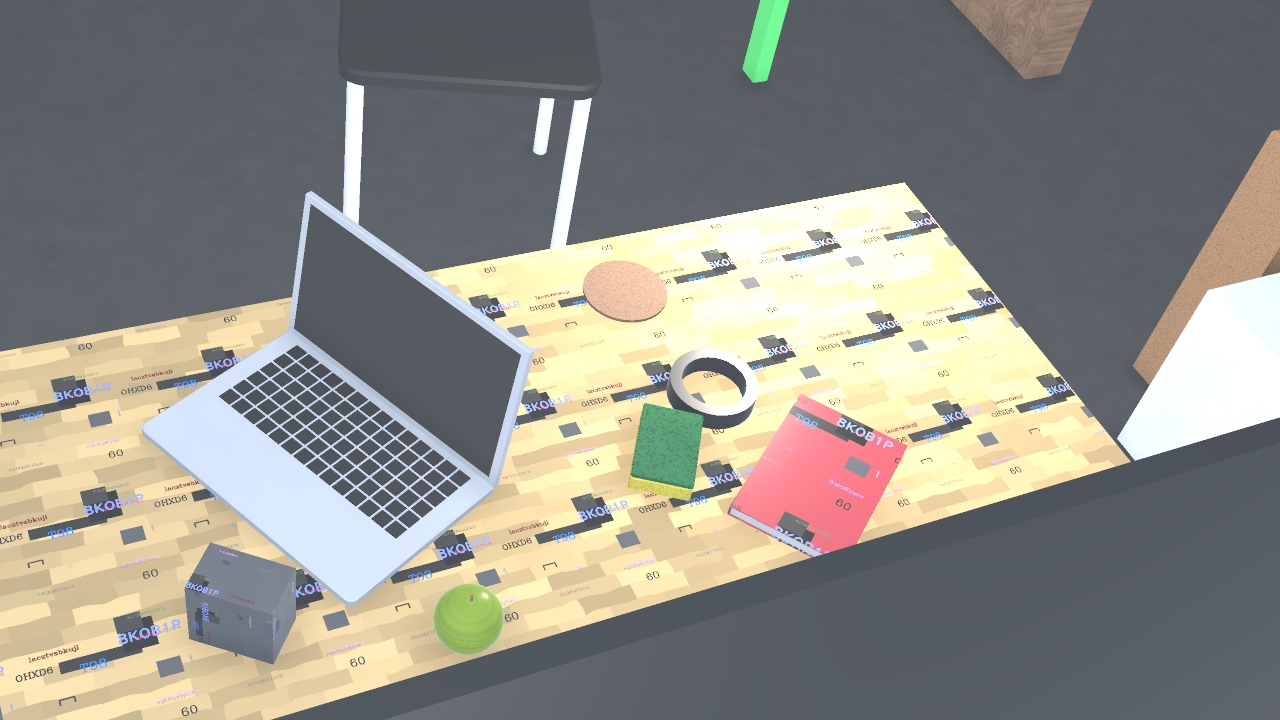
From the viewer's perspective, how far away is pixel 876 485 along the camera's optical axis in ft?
5.441

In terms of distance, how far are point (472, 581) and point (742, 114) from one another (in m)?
1.987

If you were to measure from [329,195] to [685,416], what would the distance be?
4.716ft

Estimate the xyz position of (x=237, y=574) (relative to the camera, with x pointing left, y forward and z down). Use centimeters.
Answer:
(36.7, 136.0, 19.6)

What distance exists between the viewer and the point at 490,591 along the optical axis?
143.2 centimetres

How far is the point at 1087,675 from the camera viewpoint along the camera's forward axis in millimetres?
1278

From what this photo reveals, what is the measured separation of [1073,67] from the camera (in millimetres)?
3648

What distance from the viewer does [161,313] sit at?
2.607 m

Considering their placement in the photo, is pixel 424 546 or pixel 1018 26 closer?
pixel 424 546

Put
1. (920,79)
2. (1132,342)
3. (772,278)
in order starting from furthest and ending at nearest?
(920,79) > (1132,342) > (772,278)

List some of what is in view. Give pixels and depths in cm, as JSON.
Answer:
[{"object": "book", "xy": [818, 479], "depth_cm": 165.0}, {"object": "laptop", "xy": [356, 412], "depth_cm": 160.8}]

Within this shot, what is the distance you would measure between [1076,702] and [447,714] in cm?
70.1

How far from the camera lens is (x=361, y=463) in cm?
156.3

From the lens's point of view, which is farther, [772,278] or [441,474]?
[772,278]

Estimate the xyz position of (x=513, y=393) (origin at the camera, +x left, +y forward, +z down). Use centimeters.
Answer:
(12.7, 149.1, 3.4)

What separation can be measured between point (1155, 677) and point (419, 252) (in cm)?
177.4

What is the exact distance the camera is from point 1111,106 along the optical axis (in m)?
3.558

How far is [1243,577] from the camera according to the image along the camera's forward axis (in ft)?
4.152
